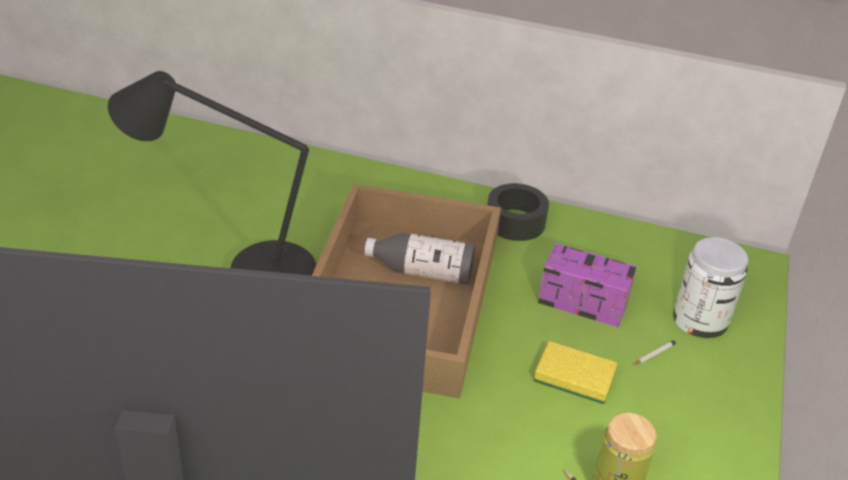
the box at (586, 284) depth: 1.59 metres.
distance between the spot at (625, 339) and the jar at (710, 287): 0.16 metres.
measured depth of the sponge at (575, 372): 1.50 metres.
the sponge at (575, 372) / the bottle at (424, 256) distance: 0.31 metres.
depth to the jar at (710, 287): 1.54 metres.
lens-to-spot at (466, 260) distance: 1.63 metres.
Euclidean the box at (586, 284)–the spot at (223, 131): 0.82 metres.
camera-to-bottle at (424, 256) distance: 1.63 metres.
